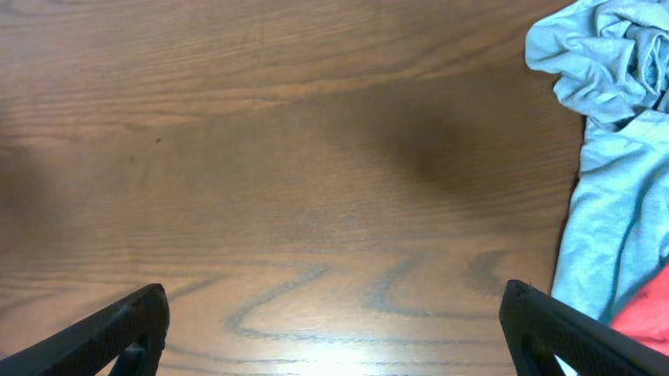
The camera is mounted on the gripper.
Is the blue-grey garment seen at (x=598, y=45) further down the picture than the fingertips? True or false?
false
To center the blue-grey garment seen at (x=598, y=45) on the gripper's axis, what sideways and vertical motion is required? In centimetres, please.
right: 23.2 centimetres; up: 6.2 centimetres
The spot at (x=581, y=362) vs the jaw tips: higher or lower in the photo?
lower
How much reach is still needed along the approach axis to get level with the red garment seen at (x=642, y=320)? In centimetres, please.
11.3 centimetres
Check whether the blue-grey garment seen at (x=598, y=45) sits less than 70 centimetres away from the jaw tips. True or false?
true
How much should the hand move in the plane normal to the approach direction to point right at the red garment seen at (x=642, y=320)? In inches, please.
right: 8.9 inches; down: 4.7 inches
